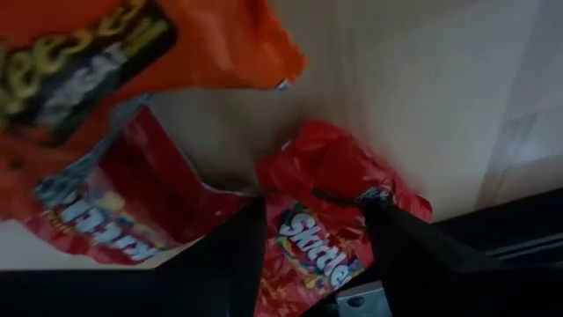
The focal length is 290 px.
**Where is the red pack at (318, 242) left-right relative to the gripper fingers, and how far?**
right by 0.2 cm

**Guess how far the red pack is from the lens.**
10.8 cm

